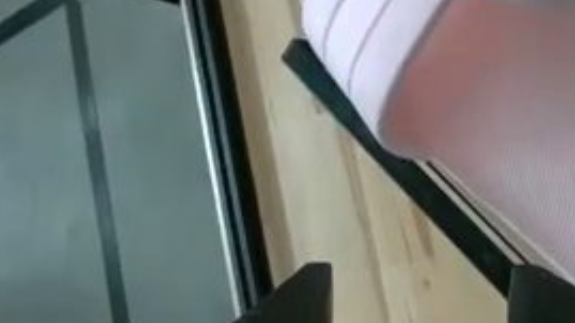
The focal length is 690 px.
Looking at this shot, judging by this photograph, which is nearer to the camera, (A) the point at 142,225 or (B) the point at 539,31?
(B) the point at 539,31

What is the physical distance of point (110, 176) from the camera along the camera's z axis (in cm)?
204.1

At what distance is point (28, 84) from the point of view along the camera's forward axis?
91.83 inches

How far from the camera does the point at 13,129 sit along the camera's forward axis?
7.810 ft

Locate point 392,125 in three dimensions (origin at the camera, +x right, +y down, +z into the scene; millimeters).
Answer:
(38, -13, 249)

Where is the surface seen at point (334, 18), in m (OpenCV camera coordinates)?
(0.018, -0.053, 0.258)

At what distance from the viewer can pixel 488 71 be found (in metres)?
0.248

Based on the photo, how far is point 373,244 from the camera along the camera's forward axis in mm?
472

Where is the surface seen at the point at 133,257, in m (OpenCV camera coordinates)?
(-0.416, 0.267, 1.966)

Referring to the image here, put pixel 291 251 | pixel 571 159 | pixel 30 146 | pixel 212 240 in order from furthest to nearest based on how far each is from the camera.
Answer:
1. pixel 30 146
2. pixel 212 240
3. pixel 291 251
4. pixel 571 159

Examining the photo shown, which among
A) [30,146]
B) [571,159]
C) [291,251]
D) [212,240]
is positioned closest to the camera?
[571,159]

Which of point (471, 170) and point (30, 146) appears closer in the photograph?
point (471, 170)

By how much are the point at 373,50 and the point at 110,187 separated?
187.9cm

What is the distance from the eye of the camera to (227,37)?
0.567 m

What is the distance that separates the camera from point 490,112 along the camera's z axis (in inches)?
9.78

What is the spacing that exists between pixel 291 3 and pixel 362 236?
18.3 cm

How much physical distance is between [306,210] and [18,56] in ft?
6.872

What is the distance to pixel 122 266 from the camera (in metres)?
1.993

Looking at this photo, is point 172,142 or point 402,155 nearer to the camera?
point 402,155

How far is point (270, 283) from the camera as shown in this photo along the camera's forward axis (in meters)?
0.532

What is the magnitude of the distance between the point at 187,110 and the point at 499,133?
64.31 inches

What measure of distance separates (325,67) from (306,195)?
0.247m

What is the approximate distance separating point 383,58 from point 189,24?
1.196ft
